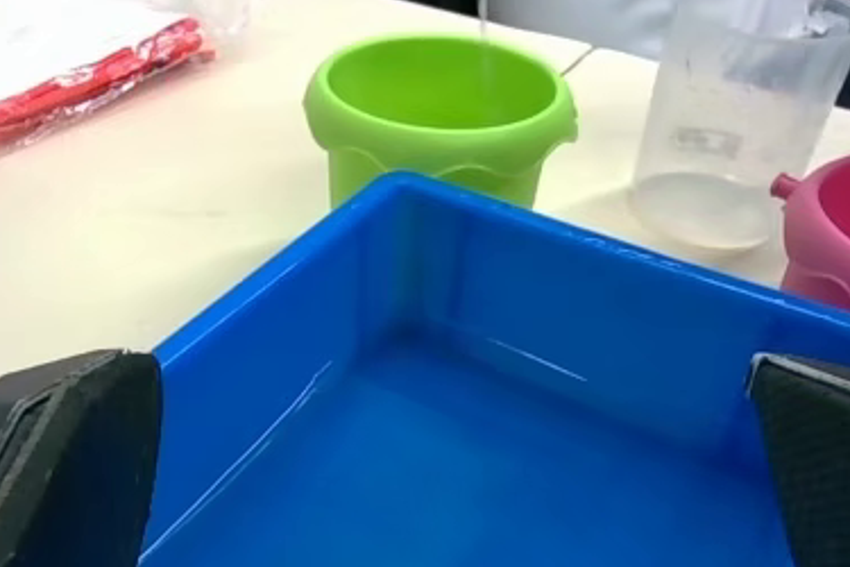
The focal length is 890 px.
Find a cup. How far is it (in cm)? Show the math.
Position in the image: (758, 57)
Opposite edges: (658, 74), (816, 141)
Size in the image = sqrt((816 - 658)**2 + (141 - 74)**2) = 172 px
True size ~ 8.0 cm
Depth = focal length * true size / size in the image = 890 * 8.0 / 172 = 41.4 cm
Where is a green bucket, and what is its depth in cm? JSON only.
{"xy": [461, 109], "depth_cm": 39.7}
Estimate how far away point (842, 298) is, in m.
0.282
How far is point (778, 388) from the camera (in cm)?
9.0
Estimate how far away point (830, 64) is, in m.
0.381
